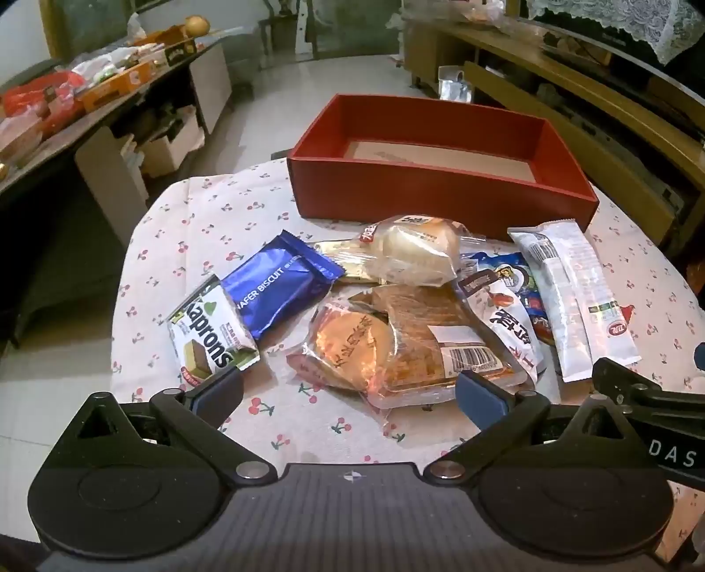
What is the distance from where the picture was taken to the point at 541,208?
0.808ft

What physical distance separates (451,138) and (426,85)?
131.8cm

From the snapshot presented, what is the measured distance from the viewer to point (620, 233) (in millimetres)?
290

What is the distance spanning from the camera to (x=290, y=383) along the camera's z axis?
21.5cm

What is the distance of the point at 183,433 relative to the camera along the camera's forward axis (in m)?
0.065

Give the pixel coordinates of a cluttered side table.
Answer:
[75, 101]

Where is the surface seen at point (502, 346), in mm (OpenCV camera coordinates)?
(93, 31, 181)

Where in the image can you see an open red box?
[441, 194]

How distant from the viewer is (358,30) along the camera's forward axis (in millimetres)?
1971

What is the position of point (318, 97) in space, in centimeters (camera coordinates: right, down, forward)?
(-14.3, -94.4, 136.2)

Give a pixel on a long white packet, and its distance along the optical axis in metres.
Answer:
(569, 299), 0.195 metres

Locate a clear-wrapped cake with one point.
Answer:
(397, 352)

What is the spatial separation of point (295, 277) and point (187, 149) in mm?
781

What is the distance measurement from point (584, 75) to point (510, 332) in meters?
0.640

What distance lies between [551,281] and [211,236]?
313 mm

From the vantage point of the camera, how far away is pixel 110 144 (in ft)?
1.249

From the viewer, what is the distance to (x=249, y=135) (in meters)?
1.137

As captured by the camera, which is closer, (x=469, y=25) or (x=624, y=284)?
(x=624, y=284)

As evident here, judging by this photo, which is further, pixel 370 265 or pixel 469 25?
pixel 469 25

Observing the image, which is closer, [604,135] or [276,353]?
[276,353]

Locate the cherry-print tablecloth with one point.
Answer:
(282, 423)

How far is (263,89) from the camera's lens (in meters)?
1.569

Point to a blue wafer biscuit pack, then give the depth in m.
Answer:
(278,288), 0.248 m
